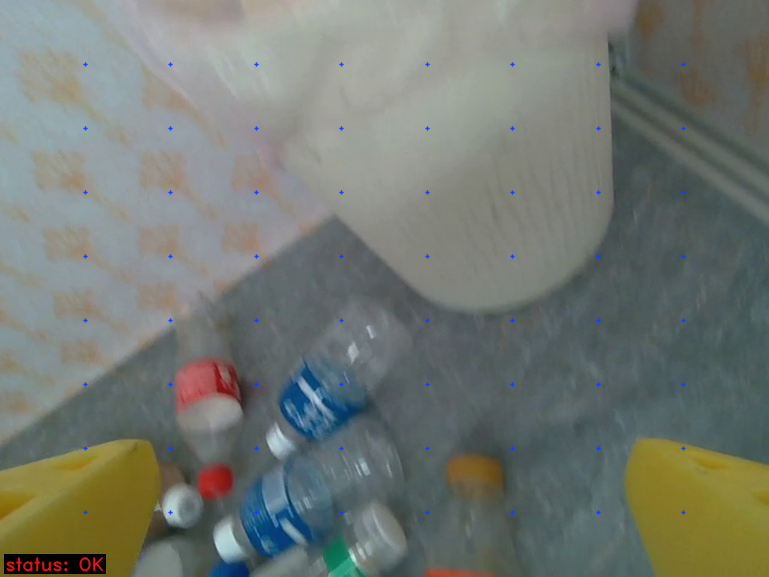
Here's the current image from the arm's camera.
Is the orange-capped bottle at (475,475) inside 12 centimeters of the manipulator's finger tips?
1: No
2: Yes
1

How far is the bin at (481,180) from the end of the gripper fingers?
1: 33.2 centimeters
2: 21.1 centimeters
2

